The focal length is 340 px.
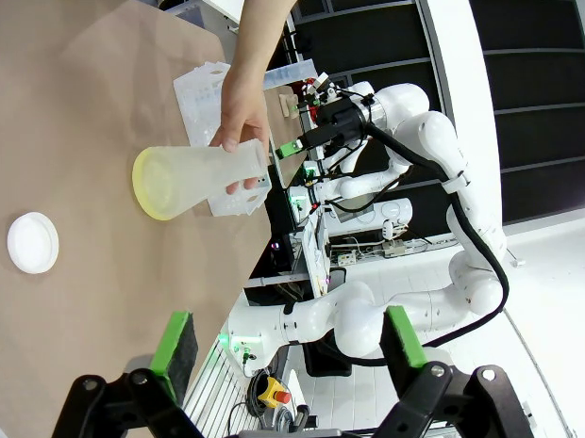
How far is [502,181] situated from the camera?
4.172 meters

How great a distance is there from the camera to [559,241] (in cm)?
392.3

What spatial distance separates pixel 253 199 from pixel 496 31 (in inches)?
175.68

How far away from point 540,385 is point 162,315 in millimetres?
3194

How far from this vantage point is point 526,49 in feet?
10.925

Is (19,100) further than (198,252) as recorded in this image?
No

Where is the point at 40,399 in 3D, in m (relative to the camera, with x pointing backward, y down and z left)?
(-0.202, 0.153, 0.214)

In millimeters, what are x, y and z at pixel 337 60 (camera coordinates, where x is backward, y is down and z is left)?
(-4068, -2047, -580)

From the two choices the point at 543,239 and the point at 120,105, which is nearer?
the point at 120,105

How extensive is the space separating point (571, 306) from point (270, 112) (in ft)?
12.410

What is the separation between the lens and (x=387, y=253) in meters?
4.893

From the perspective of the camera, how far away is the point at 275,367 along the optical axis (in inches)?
42.89

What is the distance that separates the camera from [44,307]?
24.0 cm

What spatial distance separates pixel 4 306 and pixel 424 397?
292 mm

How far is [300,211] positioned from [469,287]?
4.633 feet

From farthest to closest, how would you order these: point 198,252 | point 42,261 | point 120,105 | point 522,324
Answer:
1. point 522,324
2. point 198,252
3. point 120,105
4. point 42,261

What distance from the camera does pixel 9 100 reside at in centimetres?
22.1

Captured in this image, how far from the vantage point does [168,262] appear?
18.16 inches

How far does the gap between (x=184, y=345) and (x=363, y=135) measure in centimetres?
61.7

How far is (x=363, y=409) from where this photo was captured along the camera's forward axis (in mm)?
2571

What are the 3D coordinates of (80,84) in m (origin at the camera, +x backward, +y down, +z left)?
(-0.322, -0.158, 0.246)

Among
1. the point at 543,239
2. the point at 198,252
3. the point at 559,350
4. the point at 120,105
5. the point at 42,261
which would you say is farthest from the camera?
the point at 543,239

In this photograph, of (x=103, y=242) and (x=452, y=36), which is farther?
(x=452, y=36)
